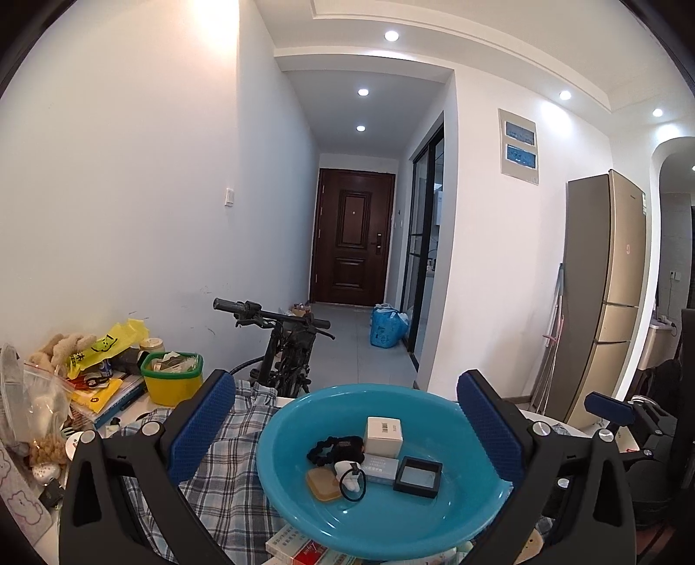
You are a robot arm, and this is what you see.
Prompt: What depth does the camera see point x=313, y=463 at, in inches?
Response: It's about 14.4 inches away.

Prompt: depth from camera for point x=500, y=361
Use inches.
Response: Roughly 64.7 inches.

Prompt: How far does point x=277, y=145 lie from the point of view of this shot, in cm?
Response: Around 183.1 centimetres.

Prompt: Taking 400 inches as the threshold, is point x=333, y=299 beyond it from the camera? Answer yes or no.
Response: no

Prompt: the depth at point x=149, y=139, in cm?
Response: Approximately 56.7 centimetres.

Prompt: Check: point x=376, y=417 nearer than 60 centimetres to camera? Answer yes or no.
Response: yes

